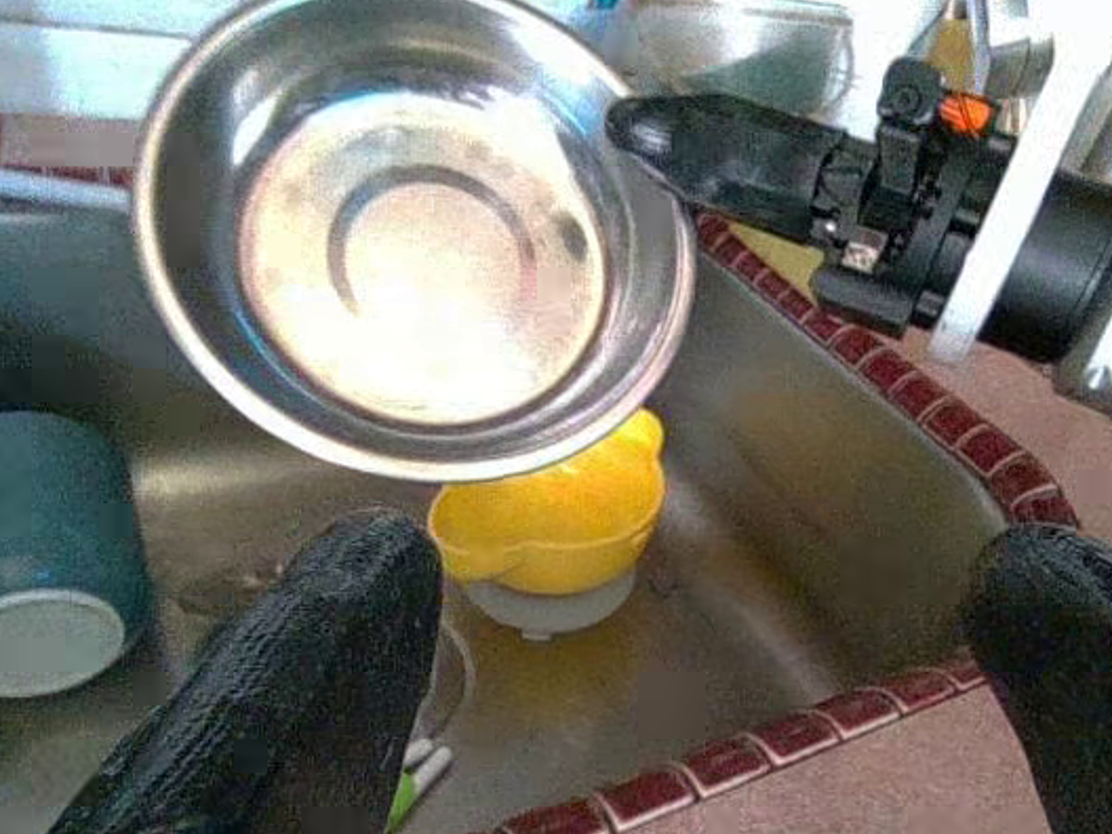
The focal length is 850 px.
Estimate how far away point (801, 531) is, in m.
0.40
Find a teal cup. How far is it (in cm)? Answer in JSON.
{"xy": [55, 565], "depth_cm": 30.7}
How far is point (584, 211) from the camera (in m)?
0.26
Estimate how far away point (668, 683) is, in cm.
40.3
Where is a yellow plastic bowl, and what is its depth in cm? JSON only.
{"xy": [561, 529], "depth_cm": 39.5}
